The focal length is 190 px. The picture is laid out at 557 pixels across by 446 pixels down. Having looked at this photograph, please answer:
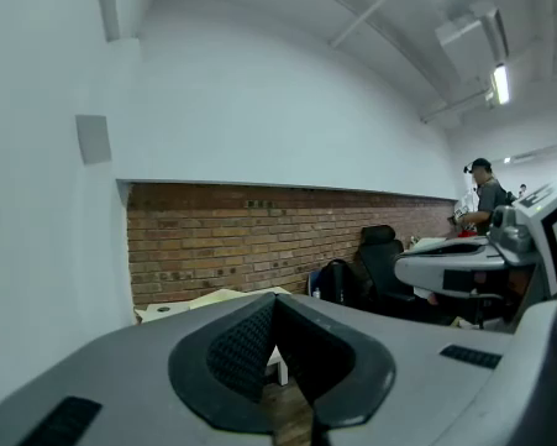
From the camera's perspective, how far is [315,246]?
140.9cm

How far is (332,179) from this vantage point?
52.55 inches

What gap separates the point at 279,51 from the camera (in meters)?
1.17

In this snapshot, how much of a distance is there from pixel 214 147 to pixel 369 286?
157.8 cm

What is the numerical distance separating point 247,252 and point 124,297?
734 mm

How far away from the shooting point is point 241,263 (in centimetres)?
114.0

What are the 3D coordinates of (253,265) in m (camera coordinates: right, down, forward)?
(-0.156, 0.270, 1.177)

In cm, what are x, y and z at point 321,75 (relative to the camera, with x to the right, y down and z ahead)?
(40.7, -131.7, 137.1)

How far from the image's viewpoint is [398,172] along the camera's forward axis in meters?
1.83

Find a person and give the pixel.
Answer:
[482, 188]

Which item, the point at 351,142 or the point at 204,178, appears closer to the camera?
the point at 204,178

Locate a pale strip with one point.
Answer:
(185, 307)

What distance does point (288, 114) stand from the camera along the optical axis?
1.17 meters

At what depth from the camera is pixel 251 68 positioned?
104.6cm

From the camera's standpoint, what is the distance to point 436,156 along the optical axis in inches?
103.25

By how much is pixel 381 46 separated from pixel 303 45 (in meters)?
1.09

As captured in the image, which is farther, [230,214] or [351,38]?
[351,38]

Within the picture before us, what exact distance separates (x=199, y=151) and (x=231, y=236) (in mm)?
532

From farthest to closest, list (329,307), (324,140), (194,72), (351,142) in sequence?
(351,142) → (324,140) → (194,72) → (329,307)
